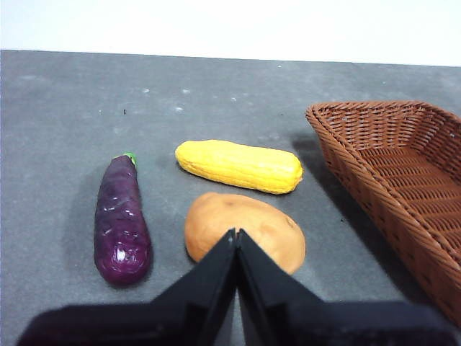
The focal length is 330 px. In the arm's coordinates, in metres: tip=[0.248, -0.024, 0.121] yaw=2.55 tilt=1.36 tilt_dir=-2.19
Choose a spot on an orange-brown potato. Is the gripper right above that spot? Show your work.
Orange-brown potato: at (263, 225)
Spot straight below the gripper: below the picture
Offset right in the picture ≈ 0.026 m
Offset up in the picture ≈ 0.076 m
Picture right, in the arm's axes = (cos(yaw), sin(yaw)) = (cos(2.55), sin(2.55)) = (-0.830, 0.558)
Picture up, in the arm's axes = (-sin(yaw), cos(yaw)) = (-0.558, -0.830)
Move = offset right · picture right + offset up · picture up = 0.026 · (-0.830, 0.558) + 0.076 · (-0.558, -0.830) = (-0.064, -0.049) m
New position = tip + move = (0.248, -0.024) + (-0.064, -0.049) = (0.184, -0.073) m
Distance to move = √((-0.064)² + (-0.049)²) = 0.081 m
Lined up (within 0.02 m)? 0.081 ≥ 0.02, so no
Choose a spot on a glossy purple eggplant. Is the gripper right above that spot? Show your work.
Glossy purple eggplant: at (121, 224)
Spot straight below the gripper: below the picture
Offset right in the picture ≈ -0.075 m
Offset up in the picture ≈ 0.087 m
Picture right, in the arm's axes = (cos(yaw), sin(yaw)) = (cos(2.55), sin(2.55)) = (-0.830, 0.558)
Picture up, in the arm's axes = (-sin(yaw), cos(yaw)) = (-0.558, -0.830)
Move = offset right · picture right + offset up · picture up = -0.075 · (-0.830, 0.558) + 0.087 · (-0.558, -0.830) = (0.014, -0.114) m
New position = tip + move = (0.248, -0.024) + (0.014, -0.114) = (0.262, -0.138) m
Distance to move = √(0.014² + (-0.114)²) = 0.115 m
Lined up (within 0.02 m)? 0.115 ≥ 0.02, so no
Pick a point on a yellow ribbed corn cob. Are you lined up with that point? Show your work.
Yellow ribbed corn cob: at (239, 166)
Spot straight below the gripper: below the picture
Offset right in the picture ≈ 0.013 m
Offset up in the picture ≈ 0.185 m
Picture right, in the arm's axes = (cos(yaw), sin(yaw)) = (cos(2.55), sin(2.55)) = (-0.830, 0.558)
Picture up, in the arm's axes = (-sin(yaw), cos(yaw)) = (-0.558, -0.830)
Move = offset right · picture right + offset up · picture up = 0.013 · (-0.830, 0.558) + 0.185 · (-0.558, -0.830) = (-0.114, -0.146) m
New position = tip + move = (0.248, -0.024) + (-0.114, -0.146) = (0.134, -0.170) m
Distance to move = √((-0.114)² + (-0.146)²) = 0.185 m
Lined up (within 0.02 m)? 0.185 ≥ 0.02, so no
